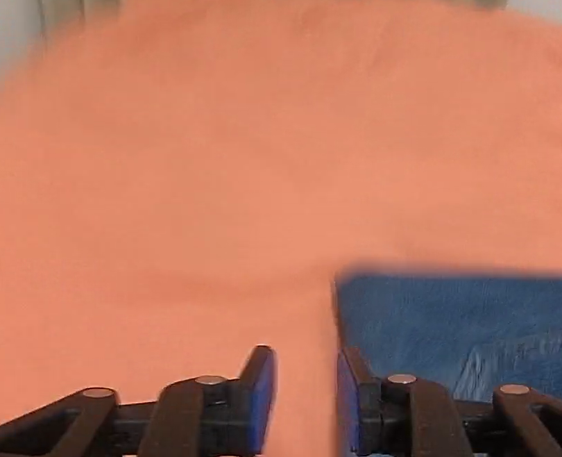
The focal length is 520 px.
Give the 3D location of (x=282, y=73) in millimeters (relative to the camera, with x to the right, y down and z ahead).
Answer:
(0, -176, 582)

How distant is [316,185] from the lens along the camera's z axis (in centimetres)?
43.6

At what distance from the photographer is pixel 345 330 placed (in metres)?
0.317

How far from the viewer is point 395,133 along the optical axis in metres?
0.496

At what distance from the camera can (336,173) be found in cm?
44.8

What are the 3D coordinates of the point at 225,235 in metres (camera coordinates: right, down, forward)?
(-0.041, 0.005, 0.389)

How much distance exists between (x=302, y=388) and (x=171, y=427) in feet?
0.719

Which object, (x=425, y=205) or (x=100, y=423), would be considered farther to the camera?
(x=425, y=205)

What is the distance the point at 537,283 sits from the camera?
1.036 ft

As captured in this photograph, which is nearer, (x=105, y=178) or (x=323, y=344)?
(x=323, y=344)

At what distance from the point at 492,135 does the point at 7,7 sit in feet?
4.421

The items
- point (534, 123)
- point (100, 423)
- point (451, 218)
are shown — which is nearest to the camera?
point (100, 423)

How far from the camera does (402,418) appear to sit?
0.098 meters

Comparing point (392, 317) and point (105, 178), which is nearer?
point (392, 317)

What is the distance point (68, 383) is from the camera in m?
0.293

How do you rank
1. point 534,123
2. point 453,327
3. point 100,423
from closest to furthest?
point 100,423 → point 453,327 → point 534,123

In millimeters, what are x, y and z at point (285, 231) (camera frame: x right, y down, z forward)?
(3, 2, 393)

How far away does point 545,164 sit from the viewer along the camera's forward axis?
46.6 cm

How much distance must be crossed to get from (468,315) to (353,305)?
0.073 meters

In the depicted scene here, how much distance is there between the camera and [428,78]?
58.5 centimetres

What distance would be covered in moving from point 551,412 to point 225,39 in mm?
654

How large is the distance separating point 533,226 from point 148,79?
1.441ft

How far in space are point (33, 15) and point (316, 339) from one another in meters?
1.497
